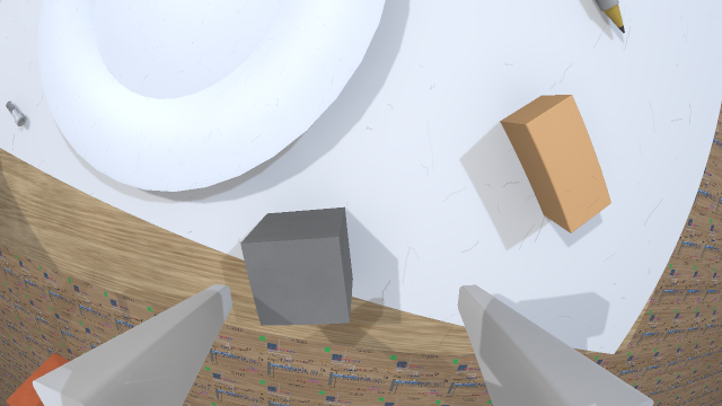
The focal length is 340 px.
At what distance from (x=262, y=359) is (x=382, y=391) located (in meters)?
0.442

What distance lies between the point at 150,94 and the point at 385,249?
0.511ft

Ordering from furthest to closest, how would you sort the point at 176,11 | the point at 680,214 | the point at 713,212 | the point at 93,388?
the point at 713,212, the point at 680,214, the point at 176,11, the point at 93,388

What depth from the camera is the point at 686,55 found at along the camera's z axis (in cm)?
14.1

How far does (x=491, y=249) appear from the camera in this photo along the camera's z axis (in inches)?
7.08

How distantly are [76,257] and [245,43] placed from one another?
0.201 metres

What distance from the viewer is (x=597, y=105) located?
0.156m

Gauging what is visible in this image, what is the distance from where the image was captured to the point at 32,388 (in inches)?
34.21

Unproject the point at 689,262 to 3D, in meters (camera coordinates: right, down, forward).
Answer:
(1.404, 0.253, 0.944)

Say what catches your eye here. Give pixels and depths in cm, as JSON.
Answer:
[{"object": "block", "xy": [558, 159], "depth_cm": 13.4}, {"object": "cube", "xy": [300, 267], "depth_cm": 13.8}, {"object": "bolt", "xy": [18, 115], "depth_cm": 15.1}]

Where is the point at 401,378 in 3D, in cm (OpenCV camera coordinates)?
(13.9, 60.8, 106.1)

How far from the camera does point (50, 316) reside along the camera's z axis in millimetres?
1064

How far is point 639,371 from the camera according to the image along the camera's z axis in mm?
1103

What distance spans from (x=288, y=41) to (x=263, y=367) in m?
1.164

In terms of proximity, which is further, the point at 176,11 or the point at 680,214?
the point at 680,214

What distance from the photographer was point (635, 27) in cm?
14.1

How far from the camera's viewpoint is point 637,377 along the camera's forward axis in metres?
1.115

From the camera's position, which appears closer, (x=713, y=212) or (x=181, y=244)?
(x=181, y=244)
